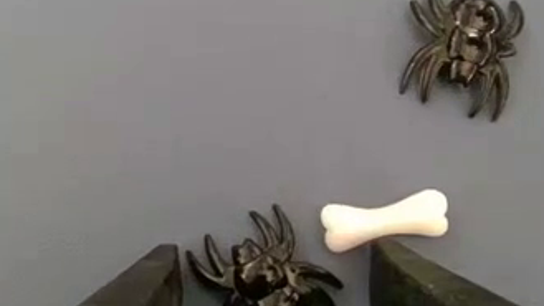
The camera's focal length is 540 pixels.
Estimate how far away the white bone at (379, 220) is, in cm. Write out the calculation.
Real span ≈ 2.5 cm
Edges: (325, 229), (448, 211)
Span in pixels = √((448 - 325)² + (229 - 211)²) = 124 px
Depth = focal length · real span / span in pixels = 540 · 2.5 / 124 = 10.9 cm
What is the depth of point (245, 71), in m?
0.118
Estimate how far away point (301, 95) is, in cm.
11.6
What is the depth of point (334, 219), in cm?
10.8
